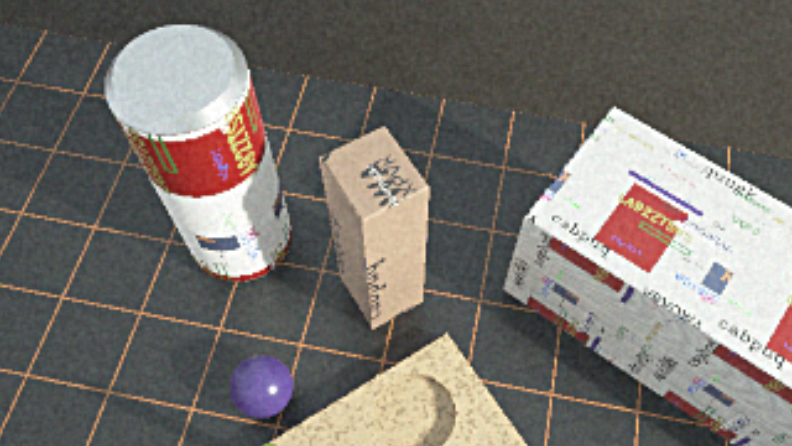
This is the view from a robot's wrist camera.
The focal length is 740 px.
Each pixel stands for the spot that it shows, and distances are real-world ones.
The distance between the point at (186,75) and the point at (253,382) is 13.6 centimetres.
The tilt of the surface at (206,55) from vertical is 90 deg.
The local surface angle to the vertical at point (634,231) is 90 deg.
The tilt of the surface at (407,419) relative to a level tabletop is 0 deg.
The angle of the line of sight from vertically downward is 30 deg.
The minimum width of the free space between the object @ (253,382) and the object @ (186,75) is 4.6 centimetres.
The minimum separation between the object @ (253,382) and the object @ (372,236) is 4.6 centimetres.
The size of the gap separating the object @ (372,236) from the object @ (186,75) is 3.1 centimetres.
